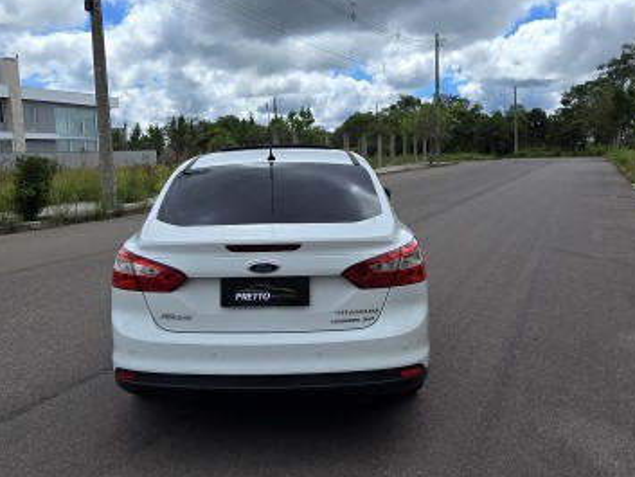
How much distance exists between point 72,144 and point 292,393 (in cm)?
7023

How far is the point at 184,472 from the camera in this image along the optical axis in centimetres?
330

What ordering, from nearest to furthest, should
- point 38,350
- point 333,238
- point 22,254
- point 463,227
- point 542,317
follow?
1. point 333,238
2. point 38,350
3. point 542,317
4. point 22,254
5. point 463,227

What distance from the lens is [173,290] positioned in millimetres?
3427

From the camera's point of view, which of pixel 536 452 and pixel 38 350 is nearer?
pixel 536 452

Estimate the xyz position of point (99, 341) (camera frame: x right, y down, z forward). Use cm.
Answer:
(-182, 86, 540)

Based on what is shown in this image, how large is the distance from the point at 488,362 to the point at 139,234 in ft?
9.19

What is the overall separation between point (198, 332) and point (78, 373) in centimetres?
175

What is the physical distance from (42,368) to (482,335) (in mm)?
3579

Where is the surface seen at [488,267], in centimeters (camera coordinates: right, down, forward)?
(220, 39, 875)

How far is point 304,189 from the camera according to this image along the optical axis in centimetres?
407

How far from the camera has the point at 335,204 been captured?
393 centimetres

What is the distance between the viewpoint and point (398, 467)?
3.41 m

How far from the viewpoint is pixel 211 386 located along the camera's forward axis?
3334 millimetres

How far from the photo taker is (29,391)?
4.33m

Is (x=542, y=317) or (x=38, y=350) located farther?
(x=542, y=317)

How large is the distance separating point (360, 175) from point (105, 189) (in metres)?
13.3

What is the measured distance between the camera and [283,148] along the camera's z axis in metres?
5.00

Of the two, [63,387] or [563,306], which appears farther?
[563,306]

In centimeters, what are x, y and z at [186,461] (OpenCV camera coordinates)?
(-70, 117, 341)

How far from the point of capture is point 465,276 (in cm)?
811

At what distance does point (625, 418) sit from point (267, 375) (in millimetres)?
2300

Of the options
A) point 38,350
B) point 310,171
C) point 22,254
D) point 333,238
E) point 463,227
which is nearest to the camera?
point 333,238
